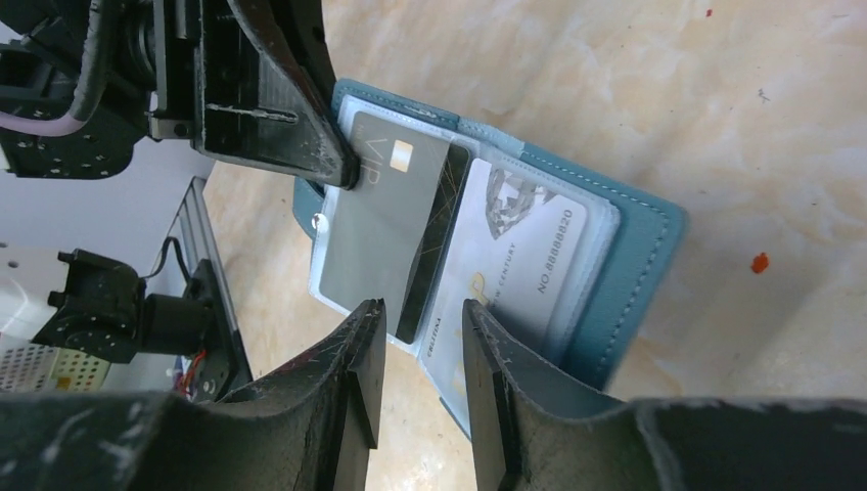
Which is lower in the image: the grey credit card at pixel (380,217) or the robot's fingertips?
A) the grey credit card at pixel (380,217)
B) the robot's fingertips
B
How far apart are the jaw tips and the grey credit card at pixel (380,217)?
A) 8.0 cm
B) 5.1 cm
B
